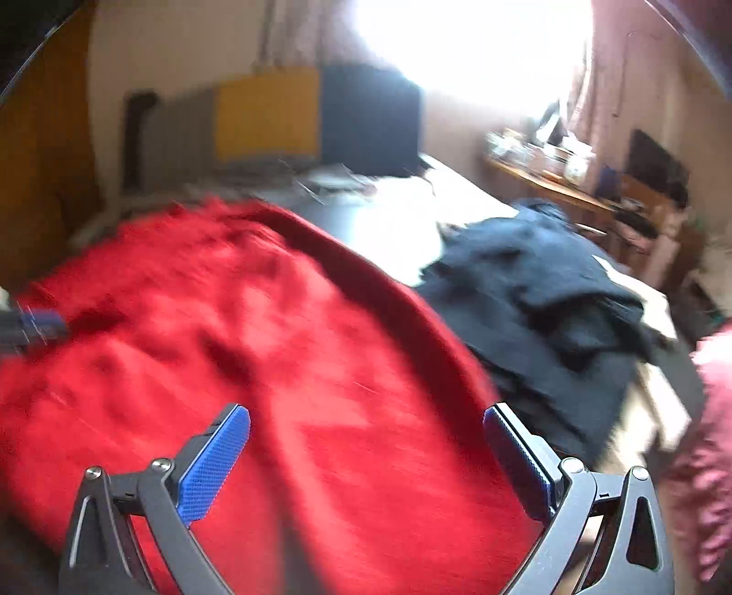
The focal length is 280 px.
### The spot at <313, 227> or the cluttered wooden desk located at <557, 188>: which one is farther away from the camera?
cluttered wooden desk located at <557, 188>

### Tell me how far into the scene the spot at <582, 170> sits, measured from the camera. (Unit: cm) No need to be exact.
86

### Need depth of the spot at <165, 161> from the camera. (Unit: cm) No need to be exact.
74

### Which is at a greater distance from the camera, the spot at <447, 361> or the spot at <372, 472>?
spot at <447, 361>

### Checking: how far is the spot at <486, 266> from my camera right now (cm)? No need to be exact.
25

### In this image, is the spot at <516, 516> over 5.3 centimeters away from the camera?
Yes

